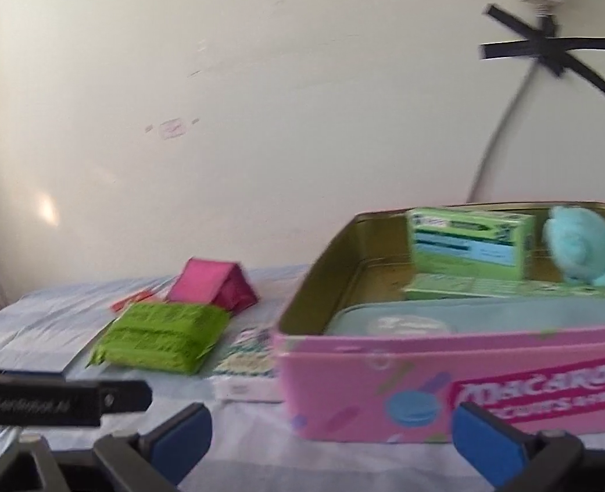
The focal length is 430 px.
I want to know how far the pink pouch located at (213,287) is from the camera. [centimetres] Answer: About 43.1 cm.
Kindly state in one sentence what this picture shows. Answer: The picture shows a gripper facing a cloth-covered surface that holds an open pink tin with items inside it and several small packages beside it.
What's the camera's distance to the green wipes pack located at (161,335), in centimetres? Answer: About 35.1 cm.
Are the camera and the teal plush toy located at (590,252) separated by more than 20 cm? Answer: Yes.
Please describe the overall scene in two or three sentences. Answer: An open pink tin containing boxes and a light blue item stands on a surface covered with pale cloth, in front of a plain light wall. To its left lie a green packet, a pink object and a small box. Parts of a gripper with blue pads are visible along the lower edge.
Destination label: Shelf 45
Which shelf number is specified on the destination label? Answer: The destination label specifies shelf 45.
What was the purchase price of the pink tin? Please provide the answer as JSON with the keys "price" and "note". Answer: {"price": null, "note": "The purchase price cannot be determined from the photo."}
